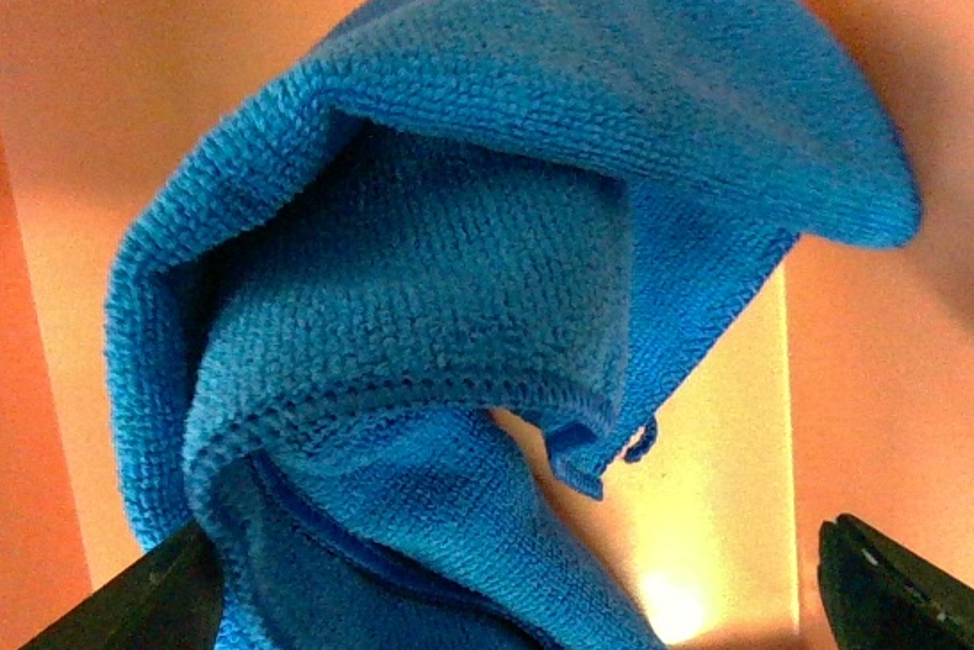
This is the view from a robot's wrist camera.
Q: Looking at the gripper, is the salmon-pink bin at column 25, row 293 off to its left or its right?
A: Left
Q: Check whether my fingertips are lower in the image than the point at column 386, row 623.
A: No
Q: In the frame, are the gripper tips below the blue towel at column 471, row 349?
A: Yes
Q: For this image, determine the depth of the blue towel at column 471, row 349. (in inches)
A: 3.3 inches
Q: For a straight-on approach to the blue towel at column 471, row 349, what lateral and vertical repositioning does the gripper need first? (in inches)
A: 0.2 inches to the left, 1.2 inches up
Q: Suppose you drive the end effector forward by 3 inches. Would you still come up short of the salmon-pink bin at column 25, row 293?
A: Yes
